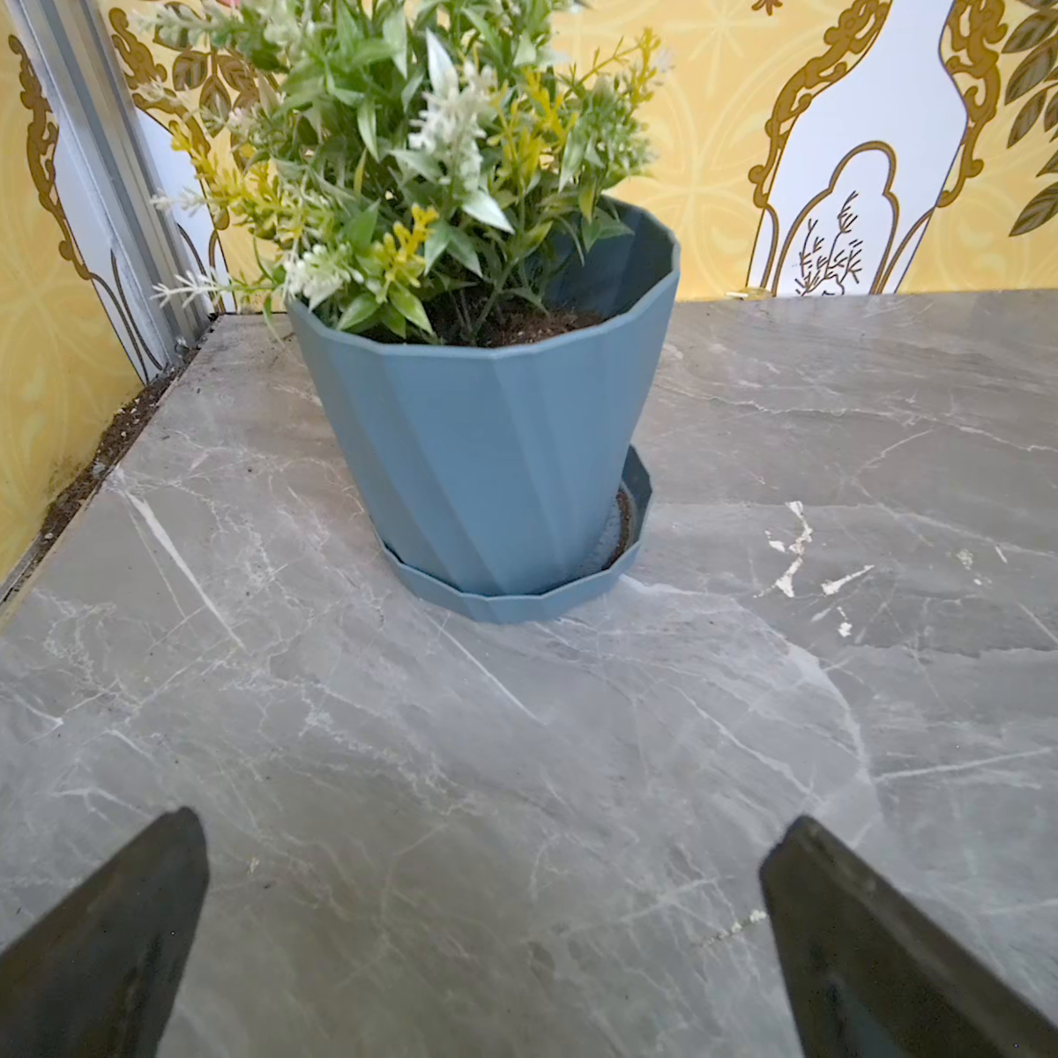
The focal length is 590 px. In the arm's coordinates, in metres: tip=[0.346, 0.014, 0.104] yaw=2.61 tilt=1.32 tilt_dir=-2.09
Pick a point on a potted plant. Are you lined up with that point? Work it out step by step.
Potted plant: pixel (473, 288)
Spot straight below the gripper: (491, 1005)
Error right in the image ≈ 0.002 m
Error up in the image ≈ 0.147 m
Image right, in the arm's axes = (cos(yaw), sin(yaw)) = (cos(2.61), sin(2.61)) = (-0.862, 0.507)
Image up, in the arm's axes = (-sin(yaw), cos(yaw)) = (-0.507, -0.862)
Move = error right × image right + error up × image up = 0.002 × (-0.862, 0.507) + 0.147 × (-0.507, -0.862) = (-0.076, -0.126) m
Target = tip + move = (0.346, 0.014) + (-0.076, -0.126) = (0.270, -0.112) m
Distance to move = √((-0.076)² + (-0.126)²) = 0.147 m
Lined up (within 0.02 m)? 0.147 ≥ 0.02, so no
